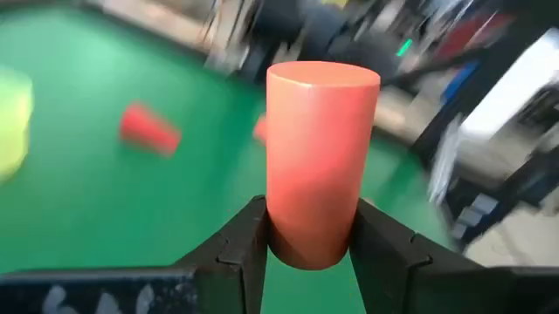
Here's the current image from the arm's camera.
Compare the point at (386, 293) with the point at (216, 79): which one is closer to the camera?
the point at (386, 293)
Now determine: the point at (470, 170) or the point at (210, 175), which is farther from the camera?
the point at (470, 170)
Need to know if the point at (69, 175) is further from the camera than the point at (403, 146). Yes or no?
no
